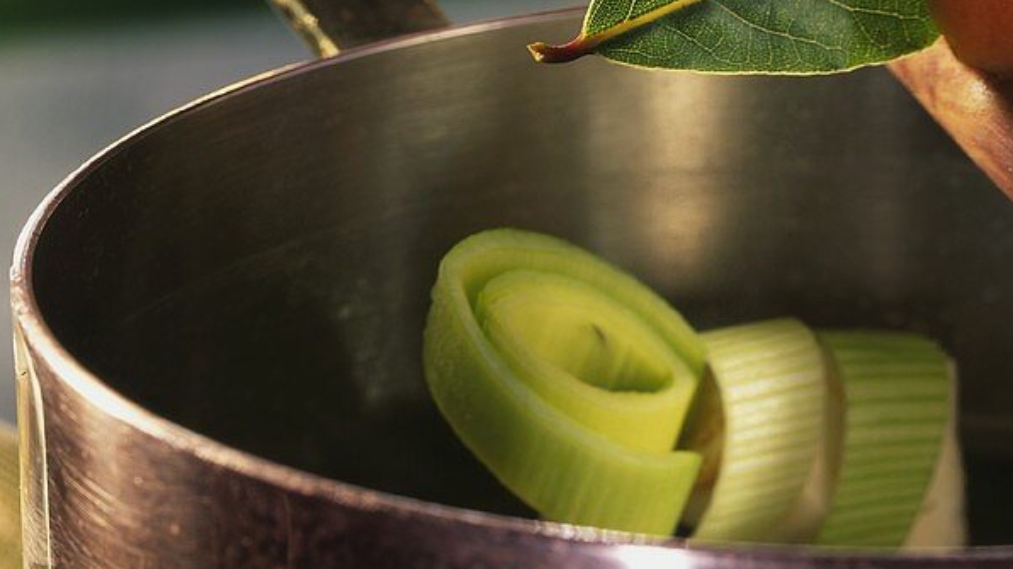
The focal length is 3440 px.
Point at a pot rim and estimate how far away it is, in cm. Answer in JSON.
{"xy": [612, 546], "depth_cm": 31.8}
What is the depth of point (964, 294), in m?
0.468
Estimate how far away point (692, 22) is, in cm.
39.1
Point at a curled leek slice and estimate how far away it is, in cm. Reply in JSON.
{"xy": [563, 377], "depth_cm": 42.0}
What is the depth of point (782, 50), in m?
0.396
